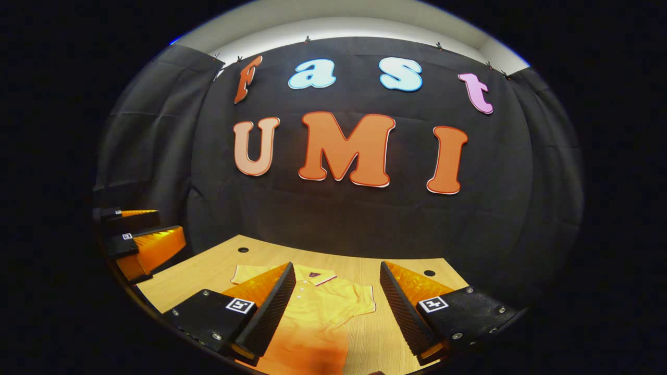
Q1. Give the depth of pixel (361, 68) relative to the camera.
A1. approximately 54.1 cm

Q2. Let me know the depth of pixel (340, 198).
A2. approximately 66.3 cm

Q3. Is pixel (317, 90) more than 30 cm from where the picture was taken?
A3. yes

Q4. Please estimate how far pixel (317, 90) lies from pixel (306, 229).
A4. approximately 70.6 cm

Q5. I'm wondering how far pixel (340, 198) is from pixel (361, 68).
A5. approximately 66.8 cm

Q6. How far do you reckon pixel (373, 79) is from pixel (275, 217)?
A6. approximately 83.3 cm

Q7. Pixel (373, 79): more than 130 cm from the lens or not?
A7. no

